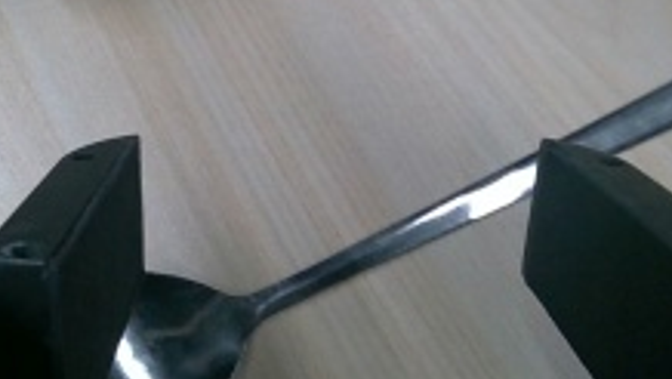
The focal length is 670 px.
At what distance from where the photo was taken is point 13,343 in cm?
6.5

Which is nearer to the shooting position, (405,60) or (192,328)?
(192,328)

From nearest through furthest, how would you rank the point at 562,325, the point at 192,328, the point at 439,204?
the point at 562,325 < the point at 192,328 < the point at 439,204

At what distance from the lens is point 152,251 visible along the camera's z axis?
14.1 cm

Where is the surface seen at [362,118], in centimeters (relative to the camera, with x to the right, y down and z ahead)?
(0.6, -1.6, 15.4)

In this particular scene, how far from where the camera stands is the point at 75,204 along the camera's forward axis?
7.5 centimetres

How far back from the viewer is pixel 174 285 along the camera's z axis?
0.135m

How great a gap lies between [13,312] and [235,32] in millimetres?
105

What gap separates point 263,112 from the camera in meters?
0.152

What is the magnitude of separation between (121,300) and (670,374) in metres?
0.064

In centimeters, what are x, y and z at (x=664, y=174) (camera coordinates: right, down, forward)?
(7.4, -0.4, 16.0)

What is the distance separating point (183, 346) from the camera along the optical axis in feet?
0.419

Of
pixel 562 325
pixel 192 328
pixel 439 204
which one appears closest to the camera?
pixel 562 325

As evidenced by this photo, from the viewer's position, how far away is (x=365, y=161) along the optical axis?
0.152 meters

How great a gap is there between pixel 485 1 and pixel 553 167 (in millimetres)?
81

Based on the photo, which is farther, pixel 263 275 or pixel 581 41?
pixel 581 41

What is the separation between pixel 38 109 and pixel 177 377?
68 millimetres

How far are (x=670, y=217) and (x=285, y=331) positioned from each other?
81 millimetres

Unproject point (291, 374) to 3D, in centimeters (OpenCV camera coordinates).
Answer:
(-0.9, 3.7, 13.8)

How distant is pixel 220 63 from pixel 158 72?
0.014m

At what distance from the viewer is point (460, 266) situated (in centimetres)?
14.8

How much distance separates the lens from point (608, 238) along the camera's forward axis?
8.6 cm
